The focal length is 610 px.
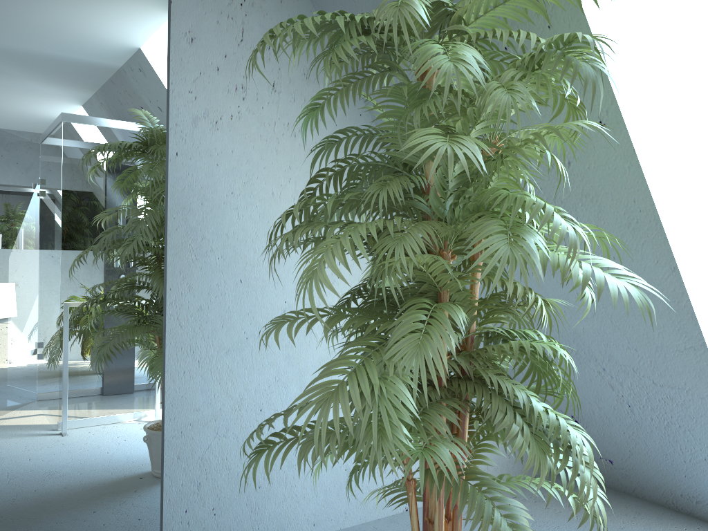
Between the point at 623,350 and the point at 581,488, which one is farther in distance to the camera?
the point at 623,350

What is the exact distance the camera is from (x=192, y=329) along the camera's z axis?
2.27m

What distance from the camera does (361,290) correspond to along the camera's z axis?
1.71 metres

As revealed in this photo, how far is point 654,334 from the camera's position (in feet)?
7.64

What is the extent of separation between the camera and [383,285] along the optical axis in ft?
4.42

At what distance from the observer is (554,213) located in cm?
114

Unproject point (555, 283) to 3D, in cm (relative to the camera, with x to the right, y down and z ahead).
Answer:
(83, 7, 254)

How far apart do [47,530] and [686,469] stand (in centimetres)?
255

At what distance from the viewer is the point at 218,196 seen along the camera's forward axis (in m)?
2.32

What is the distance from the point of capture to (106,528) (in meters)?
2.12

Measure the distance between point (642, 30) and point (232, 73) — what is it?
1431 millimetres

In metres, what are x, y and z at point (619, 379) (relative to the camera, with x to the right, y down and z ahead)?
(1.14, 0.49, 2.63)

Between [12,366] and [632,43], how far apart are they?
219cm

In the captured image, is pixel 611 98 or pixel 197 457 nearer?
pixel 611 98

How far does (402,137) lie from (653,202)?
98 centimetres

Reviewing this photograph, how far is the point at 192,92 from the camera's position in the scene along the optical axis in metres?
2.25

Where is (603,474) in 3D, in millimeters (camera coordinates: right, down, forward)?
(1291, 1084, 3176)

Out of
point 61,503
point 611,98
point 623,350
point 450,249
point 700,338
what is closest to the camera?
point 450,249

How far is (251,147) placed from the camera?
94.1 inches

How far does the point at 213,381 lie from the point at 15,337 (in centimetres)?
69

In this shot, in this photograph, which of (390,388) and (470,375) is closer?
(390,388)

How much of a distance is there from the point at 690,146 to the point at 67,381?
2.25m

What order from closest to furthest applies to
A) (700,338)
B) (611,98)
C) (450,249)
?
(450,249)
(611,98)
(700,338)
